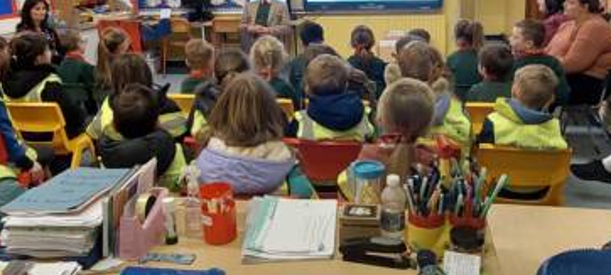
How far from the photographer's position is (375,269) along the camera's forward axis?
1.26 meters

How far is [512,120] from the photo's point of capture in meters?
2.32

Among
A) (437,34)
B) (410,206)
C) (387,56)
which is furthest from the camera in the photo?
(437,34)

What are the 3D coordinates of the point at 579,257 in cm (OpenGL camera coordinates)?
(57, -24, -122)

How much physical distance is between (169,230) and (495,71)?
7.55 ft

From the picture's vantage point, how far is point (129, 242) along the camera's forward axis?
1329mm

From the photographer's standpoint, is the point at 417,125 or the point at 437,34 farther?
the point at 437,34

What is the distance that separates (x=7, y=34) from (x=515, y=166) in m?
5.76

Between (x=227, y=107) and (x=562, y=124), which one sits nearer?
(x=227, y=107)

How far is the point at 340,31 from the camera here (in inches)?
276

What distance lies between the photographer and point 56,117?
2996 millimetres

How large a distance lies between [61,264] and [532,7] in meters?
7.35

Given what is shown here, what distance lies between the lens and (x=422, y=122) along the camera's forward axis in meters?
1.86

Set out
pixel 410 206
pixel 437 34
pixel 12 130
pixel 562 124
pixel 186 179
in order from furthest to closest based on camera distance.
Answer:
pixel 437 34 > pixel 562 124 > pixel 12 130 > pixel 186 179 > pixel 410 206

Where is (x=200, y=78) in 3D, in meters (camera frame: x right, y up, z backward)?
(-0.62, 0.36, -3.38)

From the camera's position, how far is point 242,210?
156cm

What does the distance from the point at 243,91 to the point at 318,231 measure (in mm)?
689

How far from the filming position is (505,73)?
10.3ft

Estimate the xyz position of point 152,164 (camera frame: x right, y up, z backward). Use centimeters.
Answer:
(-40, -7, -152)

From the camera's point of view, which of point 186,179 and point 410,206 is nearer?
point 410,206

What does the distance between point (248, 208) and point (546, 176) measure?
53.4 inches

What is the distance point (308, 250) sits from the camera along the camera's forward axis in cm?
133

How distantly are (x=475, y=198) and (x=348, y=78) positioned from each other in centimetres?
132
